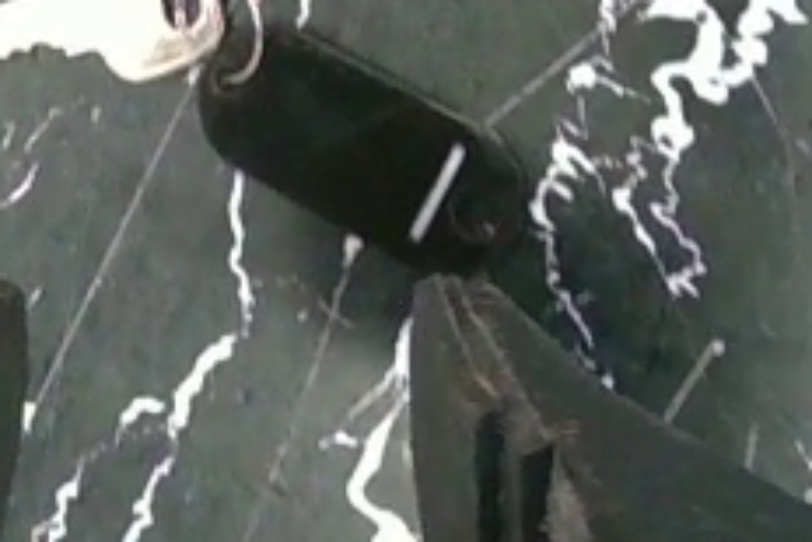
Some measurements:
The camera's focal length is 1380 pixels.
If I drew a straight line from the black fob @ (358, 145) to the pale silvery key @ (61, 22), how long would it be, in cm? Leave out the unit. 5.0
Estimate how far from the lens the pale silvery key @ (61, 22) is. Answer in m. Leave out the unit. 0.205
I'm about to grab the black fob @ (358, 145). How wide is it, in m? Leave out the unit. 0.022
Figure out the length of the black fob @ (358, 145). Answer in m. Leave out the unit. 0.048
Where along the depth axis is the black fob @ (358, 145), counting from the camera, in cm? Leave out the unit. 19.0
